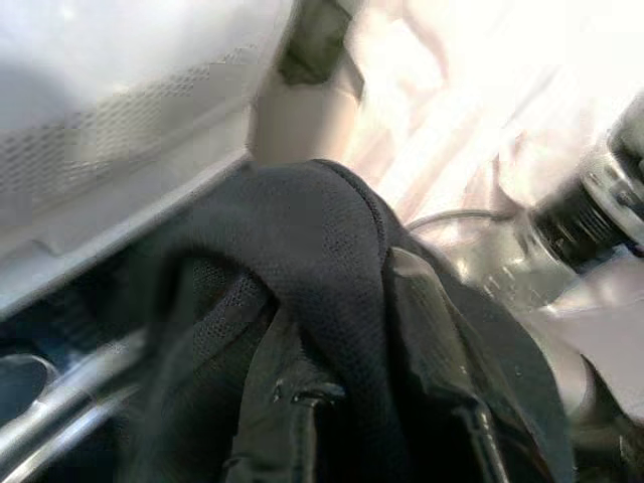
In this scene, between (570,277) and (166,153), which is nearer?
(570,277)

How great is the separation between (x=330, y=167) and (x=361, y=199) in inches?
0.52

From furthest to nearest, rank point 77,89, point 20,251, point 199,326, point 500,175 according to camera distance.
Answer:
1. point 500,175
2. point 20,251
3. point 77,89
4. point 199,326

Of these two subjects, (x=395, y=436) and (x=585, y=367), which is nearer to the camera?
(x=395, y=436)

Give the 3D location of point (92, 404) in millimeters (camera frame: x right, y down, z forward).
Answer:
(-186, 131, 324)

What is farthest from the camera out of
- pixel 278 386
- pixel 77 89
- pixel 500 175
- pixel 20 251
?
pixel 500 175

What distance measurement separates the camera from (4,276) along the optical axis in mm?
265

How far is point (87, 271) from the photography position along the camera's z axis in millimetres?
317

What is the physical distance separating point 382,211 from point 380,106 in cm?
34.8

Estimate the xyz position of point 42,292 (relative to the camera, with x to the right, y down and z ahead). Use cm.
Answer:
(-20.4, 3.7, 29.3)

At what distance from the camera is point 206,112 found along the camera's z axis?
326mm

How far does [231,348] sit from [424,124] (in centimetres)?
34.8

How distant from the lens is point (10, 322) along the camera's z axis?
0.926 feet

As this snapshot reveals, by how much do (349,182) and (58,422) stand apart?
12.98 inches

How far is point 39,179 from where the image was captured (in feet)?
0.72

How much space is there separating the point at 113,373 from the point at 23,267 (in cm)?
11.3

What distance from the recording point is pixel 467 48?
34.4 centimetres

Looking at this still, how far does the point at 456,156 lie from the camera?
0.37 metres

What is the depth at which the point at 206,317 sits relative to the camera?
3.56 inches

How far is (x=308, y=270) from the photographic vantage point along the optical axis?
0.07m

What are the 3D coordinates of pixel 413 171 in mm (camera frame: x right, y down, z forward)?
(87, -69, 406)

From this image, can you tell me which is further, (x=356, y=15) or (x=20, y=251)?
(x=356, y=15)

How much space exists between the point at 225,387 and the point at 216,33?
9.77 inches
